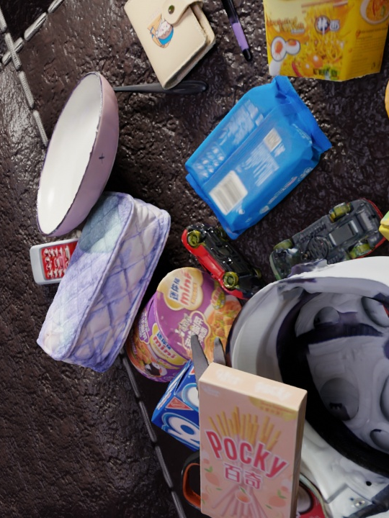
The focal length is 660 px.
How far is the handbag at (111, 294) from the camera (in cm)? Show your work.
Opposite edges: (140, 199), (70, 363)
True size ≈ 19.7 cm
Apparent size = sqrt((140 - 70)^2 + (363 - 199)^2) = 178 px
Distance from the camera = focal length * true size / apparent size = 660 * 19.7 / 178 = 73.0 cm
